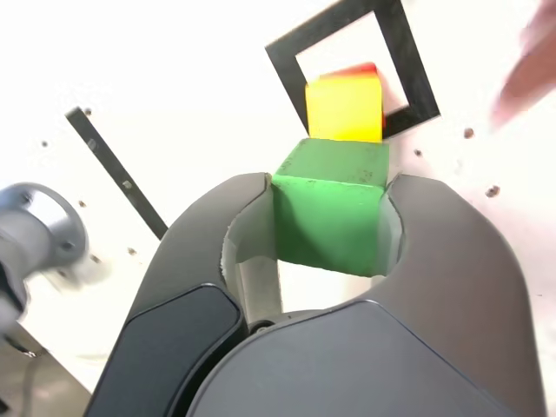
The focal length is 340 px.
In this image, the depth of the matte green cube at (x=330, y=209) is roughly 110 mm.
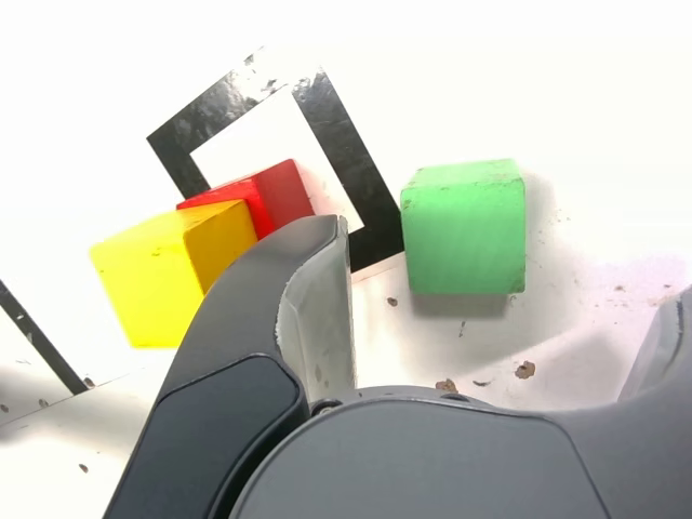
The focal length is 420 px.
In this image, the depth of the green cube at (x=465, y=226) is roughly 138 mm.
